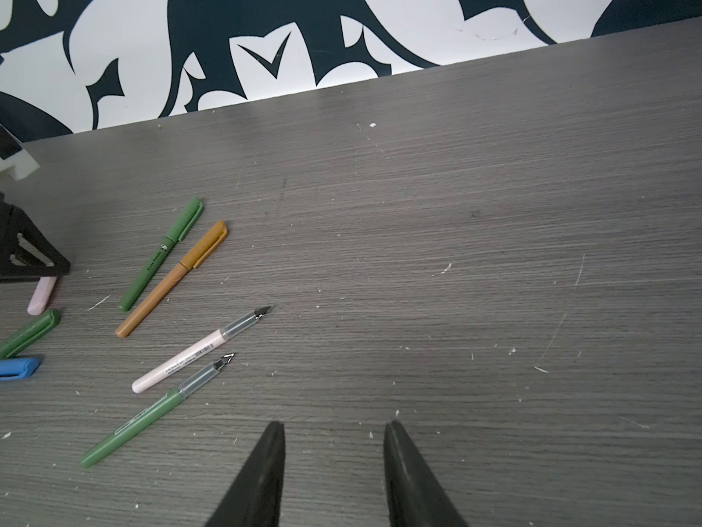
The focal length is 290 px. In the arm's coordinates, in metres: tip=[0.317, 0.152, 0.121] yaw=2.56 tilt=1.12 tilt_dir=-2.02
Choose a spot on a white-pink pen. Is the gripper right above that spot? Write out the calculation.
White-pink pen: at (209, 343)
Going straight down, the gripper lands at: (378, 465)
Gap right in the image ≈ -0.129 m
Gap up in the image ≈ 0.083 m
Image right, in the arm's axes = (cos(yaw), sin(yaw)) = (cos(2.56), sin(2.56)) = (-0.836, 0.549)
Image up, in the arm's axes = (-sin(yaw), cos(yaw)) = (-0.549, -0.836)
Move = gap right × image right + gap up × image up = -0.129 × (-0.836, 0.549) + 0.083 × (-0.549, -0.836) = (0.062, -0.140) m
New position = tip + move = (0.317, 0.152) + (0.062, -0.140) = (0.379, 0.012) m
Length of the move = √(0.062² + (-0.140)²) = 0.153 m
Lined up (within 0.02 m)? 0.153 ≥ 0.02, so no
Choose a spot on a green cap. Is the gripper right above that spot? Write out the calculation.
Green cap: at (186, 220)
Going straight down, the gripper lands at: (378, 465)
Gap right in the image ≈ -0.194 m
Gap up in the image ≈ 0.224 m
Image right, in the arm's axes = (cos(yaw), sin(yaw)) = (cos(2.56), sin(2.56)) = (-0.836, 0.549)
Image up, in the arm's axes = (-sin(yaw), cos(yaw)) = (-0.549, -0.836)
Move = gap right × image right + gap up × image up = -0.194 × (-0.836, 0.549) + 0.224 × (-0.549, -0.836) = (0.039, -0.294) m
New position = tip + move = (0.317, 0.152) + (0.039, -0.294) = (0.356, -0.142) m
Length of the move = √(0.039² + (-0.294)²) = 0.297 m
Lined up (within 0.02 m)? 0.297 ≥ 0.02, so no
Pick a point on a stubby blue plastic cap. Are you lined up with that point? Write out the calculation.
Stubby blue plastic cap: at (13, 368)
Going straight down, the gripper lands at: (378, 465)
Gap right in the image ≈ -0.328 m
Gap up in the image ≈ 0.078 m
Image right, in the arm's axes = (cos(yaw), sin(yaw)) = (cos(2.56), sin(2.56)) = (-0.836, 0.549)
Image up, in the arm's axes = (-sin(yaw), cos(yaw)) = (-0.549, -0.836)
Move = gap right × image right + gap up × image up = -0.328 × (-0.836, 0.549) + 0.078 × (-0.549, -0.836) = (0.231, -0.245) m
New position = tip + move = (0.317, 0.152) + (0.231, -0.245) = (0.548, -0.093) m
Length of the move = √(0.231² + (-0.245)²) = 0.337 m
Lined up (within 0.02 m)? 0.337 ≥ 0.02, so no
